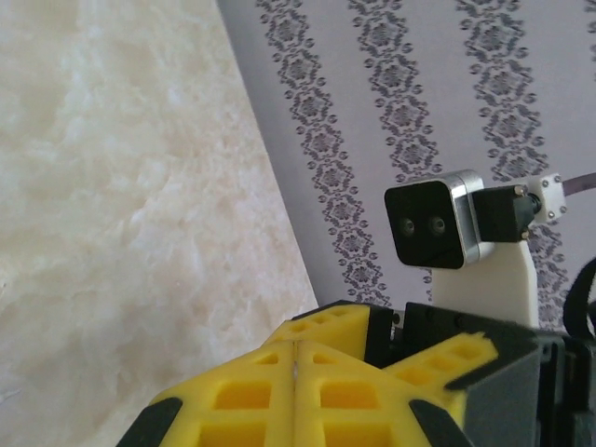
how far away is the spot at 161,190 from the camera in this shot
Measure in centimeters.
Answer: 33.7 cm
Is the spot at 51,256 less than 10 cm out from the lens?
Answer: no
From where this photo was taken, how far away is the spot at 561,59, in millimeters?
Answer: 467 mm
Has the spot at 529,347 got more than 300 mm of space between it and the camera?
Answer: no
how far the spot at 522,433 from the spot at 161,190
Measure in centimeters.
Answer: 31.2 cm
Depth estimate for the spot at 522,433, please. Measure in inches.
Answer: 4.1 in
